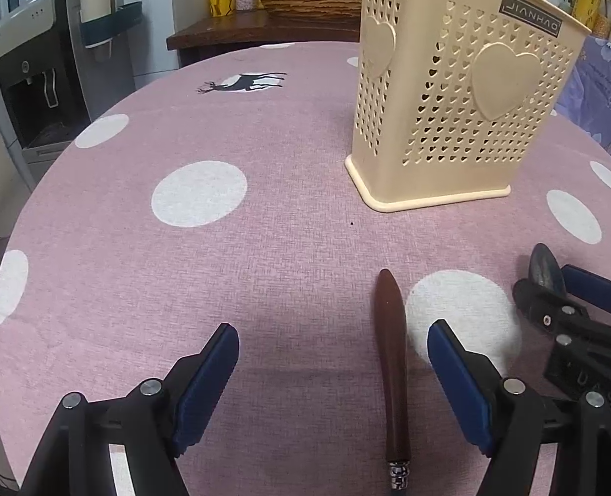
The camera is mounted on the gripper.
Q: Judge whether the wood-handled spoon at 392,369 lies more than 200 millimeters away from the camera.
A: No.
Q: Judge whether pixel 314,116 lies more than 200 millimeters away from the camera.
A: Yes.
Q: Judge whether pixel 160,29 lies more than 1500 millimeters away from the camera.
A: No.
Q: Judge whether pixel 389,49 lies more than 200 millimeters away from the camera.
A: No.
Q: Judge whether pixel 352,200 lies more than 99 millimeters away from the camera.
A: Yes.
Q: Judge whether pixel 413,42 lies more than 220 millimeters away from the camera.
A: No.
